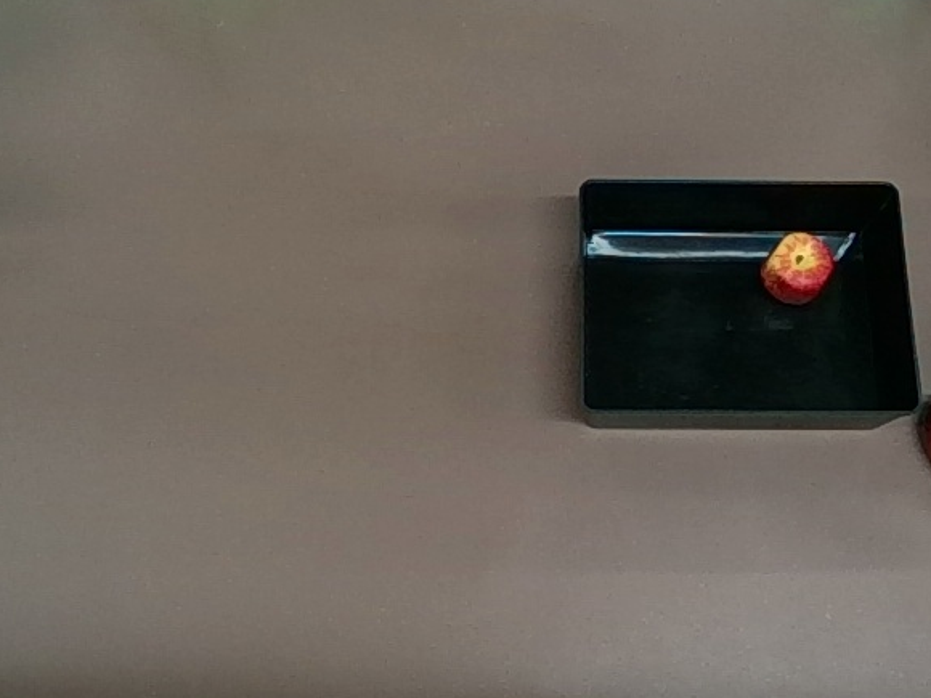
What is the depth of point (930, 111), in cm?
119.9
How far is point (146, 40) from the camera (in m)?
1.228
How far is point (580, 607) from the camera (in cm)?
102.3
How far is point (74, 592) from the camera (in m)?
1.024
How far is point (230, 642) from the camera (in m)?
1.011
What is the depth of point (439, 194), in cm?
116.4
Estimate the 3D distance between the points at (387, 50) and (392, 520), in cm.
54.8
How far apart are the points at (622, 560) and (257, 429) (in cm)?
39.5
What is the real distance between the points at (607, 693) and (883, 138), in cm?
67.9
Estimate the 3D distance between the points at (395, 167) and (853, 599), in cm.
66.4
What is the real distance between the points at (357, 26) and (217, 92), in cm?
18.0
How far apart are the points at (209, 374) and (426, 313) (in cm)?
23.5
